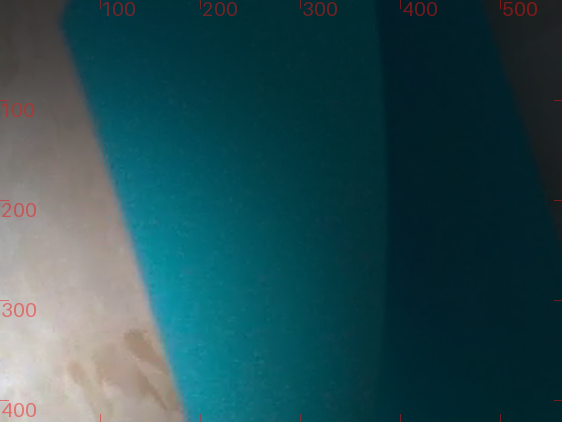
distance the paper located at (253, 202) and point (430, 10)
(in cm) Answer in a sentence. The 3D distance between the paper located at (253, 202) and point (430, 10) comes to 4.3cm.
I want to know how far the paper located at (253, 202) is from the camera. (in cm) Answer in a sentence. Along the camera's viewing axis, the paper located at (253, 202) is 11.4cm out.
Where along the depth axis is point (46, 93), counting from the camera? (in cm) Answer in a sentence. Along the camera's viewing axis, point (46, 93) is 16.3cm out.
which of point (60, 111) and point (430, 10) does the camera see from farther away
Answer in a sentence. Depth comparison of point (60, 111) and point (430, 10): the farther is point (60, 111).
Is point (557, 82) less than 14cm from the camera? Yes.
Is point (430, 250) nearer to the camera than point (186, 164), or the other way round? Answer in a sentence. For point (186, 164) versus point (430, 250), closer to the camera is point (430, 250).
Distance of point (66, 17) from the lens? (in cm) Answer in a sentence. The camera sees point (66, 17) at a depth of 14.9cm.
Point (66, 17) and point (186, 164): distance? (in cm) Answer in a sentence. A straight line from point (66, 17) to point (186, 164) would be 4.6cm long.
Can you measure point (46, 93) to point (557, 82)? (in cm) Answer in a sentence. The real-world distance between point (46, 93) and point (557, 82) is approximately 11.8cm.
